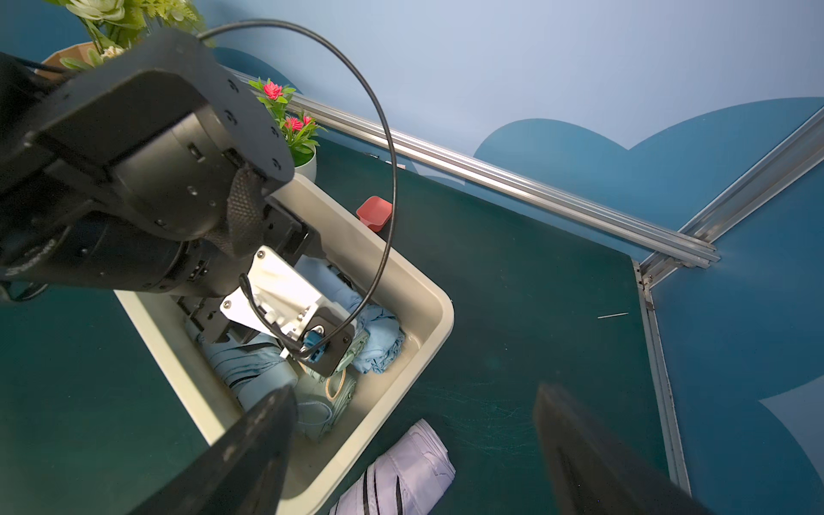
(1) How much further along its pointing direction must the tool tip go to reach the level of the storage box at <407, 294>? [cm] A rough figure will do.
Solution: 23
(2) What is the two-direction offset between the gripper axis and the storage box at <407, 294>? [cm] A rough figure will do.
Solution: left 1 and down 12
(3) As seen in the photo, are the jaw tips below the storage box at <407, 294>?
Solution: yes
